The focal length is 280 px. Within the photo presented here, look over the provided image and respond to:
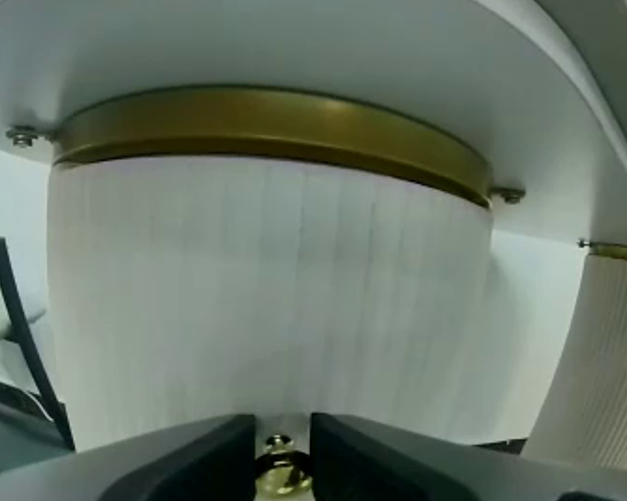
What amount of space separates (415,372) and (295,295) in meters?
0.066

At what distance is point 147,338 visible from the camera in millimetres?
94

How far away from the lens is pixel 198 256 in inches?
3.77

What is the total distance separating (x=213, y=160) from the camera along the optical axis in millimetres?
97

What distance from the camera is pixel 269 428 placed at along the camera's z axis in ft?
0.315

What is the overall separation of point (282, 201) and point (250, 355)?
57 mm

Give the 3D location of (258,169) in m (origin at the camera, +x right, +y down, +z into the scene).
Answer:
(-0.019, -0.029, 0.098)

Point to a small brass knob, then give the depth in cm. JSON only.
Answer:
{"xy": [282, 473], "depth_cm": 9.0}

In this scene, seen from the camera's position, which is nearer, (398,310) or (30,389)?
(398,310)

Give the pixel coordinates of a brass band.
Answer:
(265, 121)

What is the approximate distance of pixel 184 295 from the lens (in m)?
0.095

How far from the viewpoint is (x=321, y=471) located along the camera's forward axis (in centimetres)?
8.8

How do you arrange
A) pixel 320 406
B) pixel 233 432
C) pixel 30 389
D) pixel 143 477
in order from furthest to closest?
pixel 30 389
pixel 320 406
pixel 233 432
pixel 143 477

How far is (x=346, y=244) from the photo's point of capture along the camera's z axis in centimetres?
10.4

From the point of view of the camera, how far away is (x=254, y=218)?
3.85 inches

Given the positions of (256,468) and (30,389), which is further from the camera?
(30,389)

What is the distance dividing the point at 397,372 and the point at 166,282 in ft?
0.327

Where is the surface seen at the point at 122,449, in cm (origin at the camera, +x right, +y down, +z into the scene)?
(-5.2, 5.5, 5.7)

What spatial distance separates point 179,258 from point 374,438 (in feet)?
0.293
